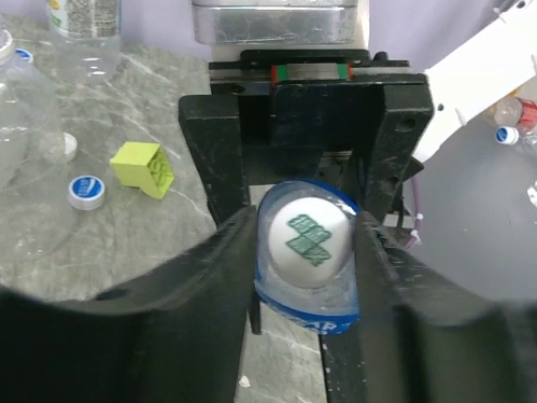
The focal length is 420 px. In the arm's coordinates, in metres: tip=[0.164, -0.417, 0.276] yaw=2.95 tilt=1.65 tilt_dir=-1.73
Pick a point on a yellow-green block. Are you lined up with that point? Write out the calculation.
Yellow-green block: pixel (141, 166)
Going straight down, the gripper lands at: (305, 219)
Gap right in the image ≈ -0.102 m
Gap up in the image ≈ 0.185 m
Image right, in the arm's axes = (cos(yaw), sin(yaw)) = (cos(2.95), sin(2.95)) = (-0.982, 0.190)
Image up, in the arm's axes = (-sin(yaw), cos(yaw)) = (-0.190, -0.982)
Move = gap right * image right + gap up * image up = -0.102 * (-0.982, 0.190) + 0.185 * (-0.190, -0.982) = (0.065, -0.201) m
Target = tip + move = (0.164, -0.417) + (0.065, -0.201) = (0.229, -0.618) m
Length of the move = sqrt(0.065^2 + (-0.201)^2) = 0.211 m
Lined up (within 0.02 m)? 0.211 >= 0.02, so no
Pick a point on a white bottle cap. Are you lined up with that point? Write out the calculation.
White bottle cap: pixel (85, 189)
Going straight down, the gripper lands at: (305, 219)
Gap right in the image ≈ -0.145 m
Gap up in the image ≈ 0.164 m
Image right, in the arm's axes = (cos(yaw), sin(yaw)) = (cos(2.95), sin(2.95)) = (-0.982, 0.190)
Image up, in the arm's axes = (-sin(yaw), cos(yaw)) = (-0.190, -0.982)
Move = gap right * image right + gap up * image up = -0.145 * (-0.982, 0.190) + 0.164 * (-0.190, -0.982) = (0.111, -0.189) m
Target = tip + move = (0.164, -0.417) + (0.111, -0.189) = (0.275, -0.606) m
Length of the move = sqrt(0.111^2 + (-0.189)^2) = 0.219 m
Lined up (within 0.02 m)? 0.219 >= 0.02, so no
